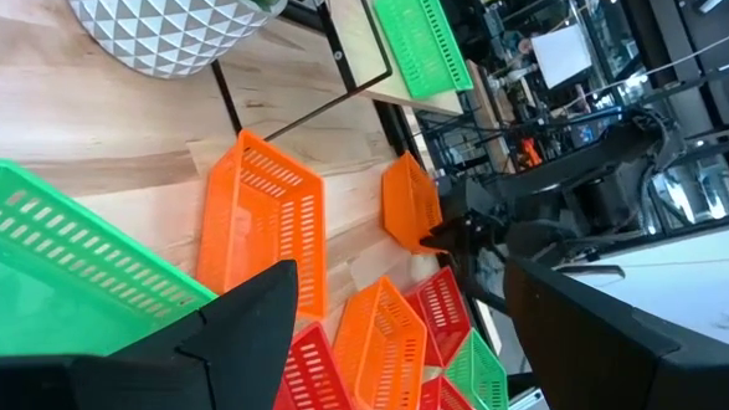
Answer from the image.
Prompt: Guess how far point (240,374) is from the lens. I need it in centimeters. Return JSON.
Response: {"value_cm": 7.0}

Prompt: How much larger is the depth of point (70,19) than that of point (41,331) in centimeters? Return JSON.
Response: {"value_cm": 7.7}

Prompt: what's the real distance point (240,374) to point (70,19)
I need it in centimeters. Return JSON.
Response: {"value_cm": 36.5}

